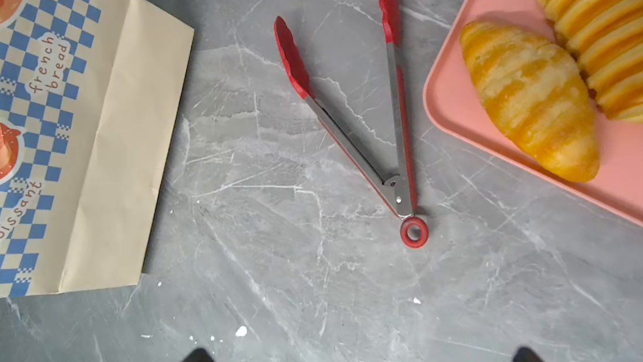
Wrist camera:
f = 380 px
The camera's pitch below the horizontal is 61 deg.
